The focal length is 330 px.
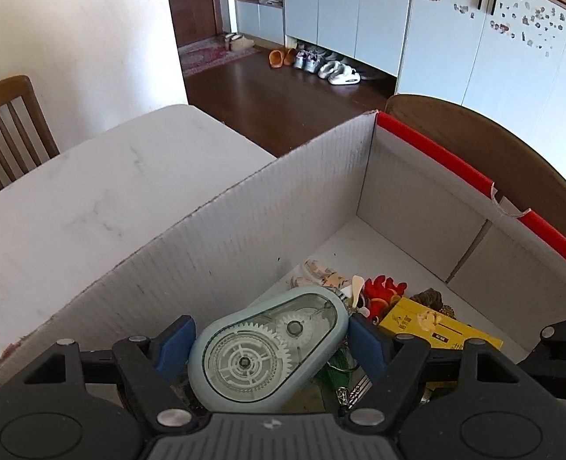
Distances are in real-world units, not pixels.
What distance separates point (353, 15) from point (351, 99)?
0.55 meters

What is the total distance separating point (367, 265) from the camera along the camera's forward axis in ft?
0.85

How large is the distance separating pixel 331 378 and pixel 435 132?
367mm

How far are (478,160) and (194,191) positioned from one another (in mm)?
363

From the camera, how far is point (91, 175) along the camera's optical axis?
0.34 meters

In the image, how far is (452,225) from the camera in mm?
209

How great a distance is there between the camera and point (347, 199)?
25.7 cm

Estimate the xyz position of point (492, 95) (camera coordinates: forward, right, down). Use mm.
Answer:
(1295, 1042, -675)

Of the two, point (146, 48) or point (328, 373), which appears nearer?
point (328, 373)

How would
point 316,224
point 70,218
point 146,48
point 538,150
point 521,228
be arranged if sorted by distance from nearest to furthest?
point 521,228
point 316,224
point 70,218
point 146,48
point 538,150

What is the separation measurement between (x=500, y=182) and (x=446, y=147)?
0.298 ft

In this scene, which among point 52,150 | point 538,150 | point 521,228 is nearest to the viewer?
point 521,228

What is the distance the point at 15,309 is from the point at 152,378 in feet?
0.88

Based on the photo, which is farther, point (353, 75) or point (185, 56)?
point (185, 56)

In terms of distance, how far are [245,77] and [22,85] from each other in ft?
5.44

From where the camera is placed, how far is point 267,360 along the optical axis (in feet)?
0.42

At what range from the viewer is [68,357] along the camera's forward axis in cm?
7.4

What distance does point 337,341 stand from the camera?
0.440 ft

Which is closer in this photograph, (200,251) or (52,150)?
(200,251)

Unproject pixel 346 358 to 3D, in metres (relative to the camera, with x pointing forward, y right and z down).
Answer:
(0.198, 0.041, 0.082)

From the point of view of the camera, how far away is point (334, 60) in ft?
6.52

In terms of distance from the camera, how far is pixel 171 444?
0.159ft

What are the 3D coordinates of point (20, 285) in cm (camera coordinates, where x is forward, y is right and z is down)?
(24.3, -25.6, 5.2)
